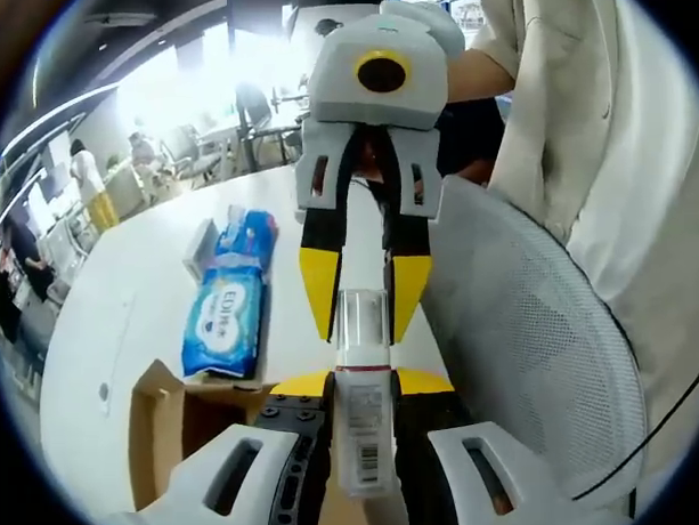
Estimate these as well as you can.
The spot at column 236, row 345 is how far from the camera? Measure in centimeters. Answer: 26.5 cm.
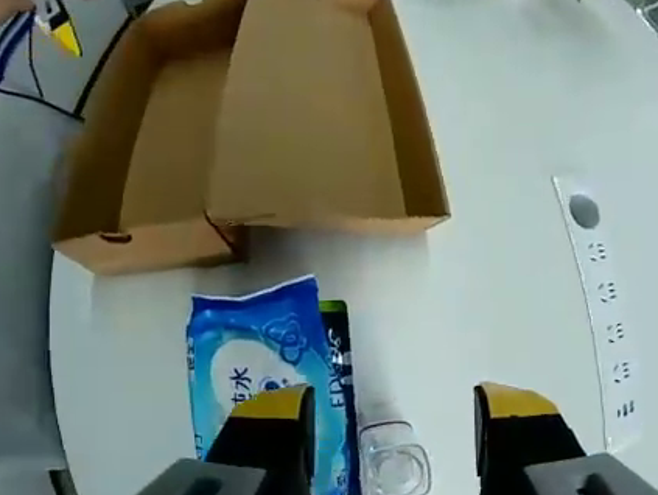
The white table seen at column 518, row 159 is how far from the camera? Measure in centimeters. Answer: 27.8 cm.
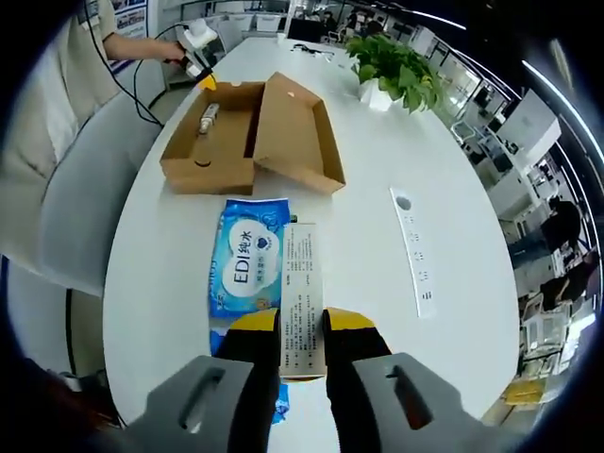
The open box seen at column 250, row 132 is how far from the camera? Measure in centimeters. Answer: 41.6 cm.
